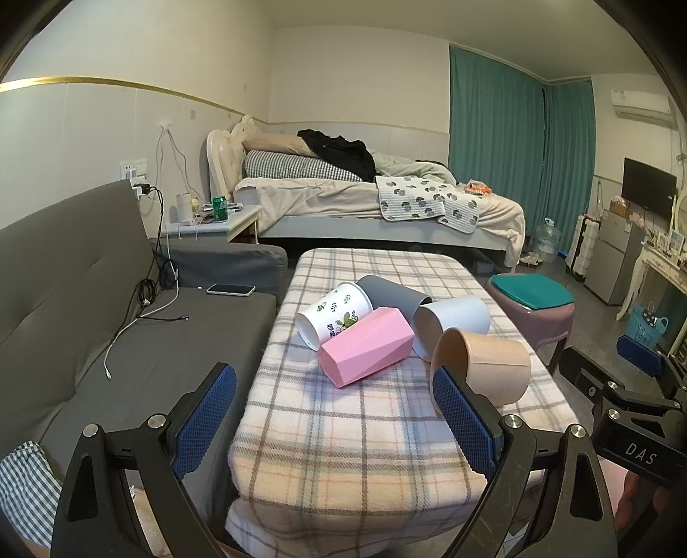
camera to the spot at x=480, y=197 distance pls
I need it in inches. 57.9
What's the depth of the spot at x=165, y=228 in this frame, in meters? 1.043
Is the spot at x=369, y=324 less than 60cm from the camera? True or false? True
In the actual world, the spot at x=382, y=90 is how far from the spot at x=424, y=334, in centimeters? 310.6
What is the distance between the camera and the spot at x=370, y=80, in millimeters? 2237
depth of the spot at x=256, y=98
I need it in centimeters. 200.6
